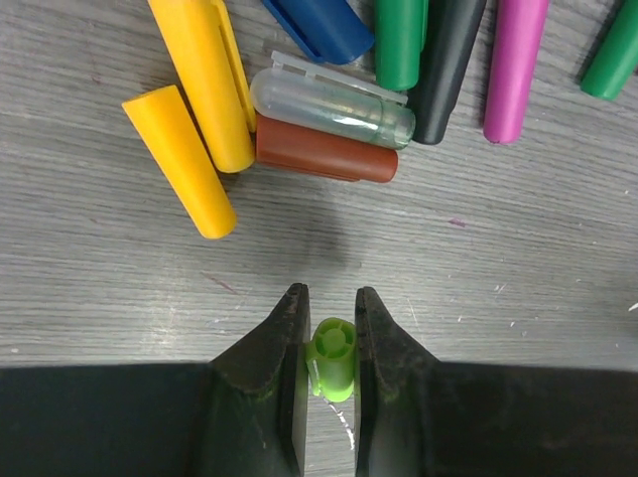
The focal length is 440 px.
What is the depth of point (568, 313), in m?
0.222
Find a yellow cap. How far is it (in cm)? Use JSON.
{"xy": [155, 111], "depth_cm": 9.3}
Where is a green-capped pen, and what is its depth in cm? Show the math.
Position in the image: (408, 44)
Opposite edges: (375, 45), (422, 45)
Size in pixels = 422 - 375 = 47 px
Actual size ≈ 1.1 cm
Distance from the camera = focal length · actual size / size in pixels = 440 · 1.1 / 47 = 10.3 cm
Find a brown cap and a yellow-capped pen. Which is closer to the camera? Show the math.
Brown cap: pixel (295, 148), depth ≈ 11.1 cm
Yellow-capped pen: pixel (195, 25), depth ≈ 8.7 cm
Comparison: 8.7 < 11.1
Closer: yellow-capped pen
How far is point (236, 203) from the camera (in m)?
0.129
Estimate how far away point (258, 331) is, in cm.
10.1
